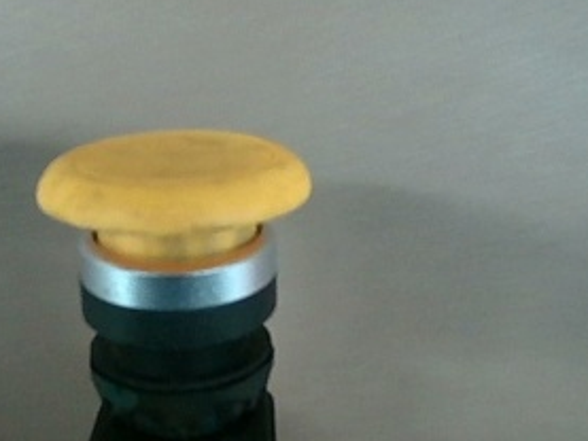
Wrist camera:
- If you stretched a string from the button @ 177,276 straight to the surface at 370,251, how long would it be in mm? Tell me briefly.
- Just about 99 mm.
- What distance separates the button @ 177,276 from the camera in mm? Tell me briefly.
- Approximately 115 mm.
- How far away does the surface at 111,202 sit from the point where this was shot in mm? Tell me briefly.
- Around 114 mm.
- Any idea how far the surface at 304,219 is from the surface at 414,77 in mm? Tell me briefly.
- About 44 mm.
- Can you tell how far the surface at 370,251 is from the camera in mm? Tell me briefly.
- About 207 mm.
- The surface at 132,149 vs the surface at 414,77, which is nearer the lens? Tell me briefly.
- The surface at 132,149.
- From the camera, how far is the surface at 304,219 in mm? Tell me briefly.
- Approximately 205 mm.
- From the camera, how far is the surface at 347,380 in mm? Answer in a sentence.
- Its depth is about 210 mm.
